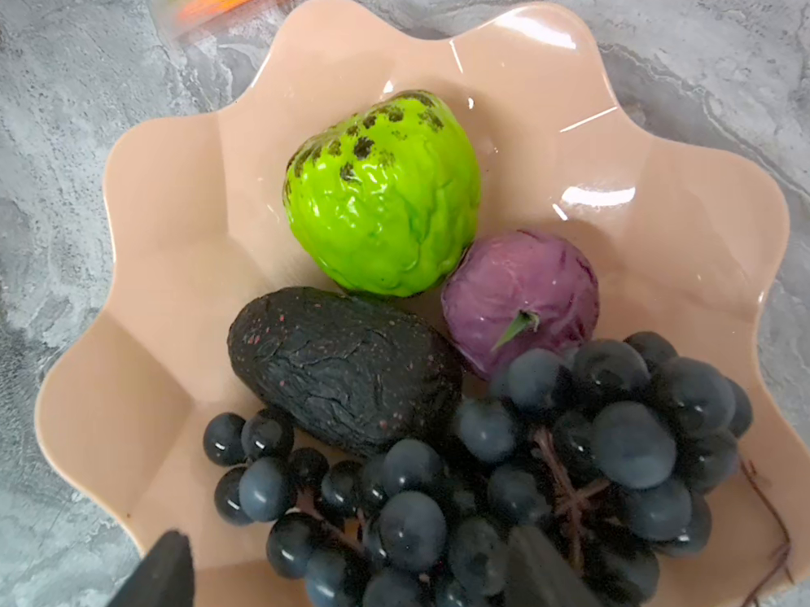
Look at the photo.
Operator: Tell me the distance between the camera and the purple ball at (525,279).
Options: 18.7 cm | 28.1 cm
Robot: 18.7 cm
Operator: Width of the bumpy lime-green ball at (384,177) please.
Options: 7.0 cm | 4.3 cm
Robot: 7.0 cm
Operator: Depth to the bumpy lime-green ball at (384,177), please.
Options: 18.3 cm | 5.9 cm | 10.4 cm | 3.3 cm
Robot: 18.3 cm
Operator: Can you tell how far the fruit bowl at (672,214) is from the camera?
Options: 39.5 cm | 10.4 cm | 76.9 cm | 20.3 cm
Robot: 20.3 cm
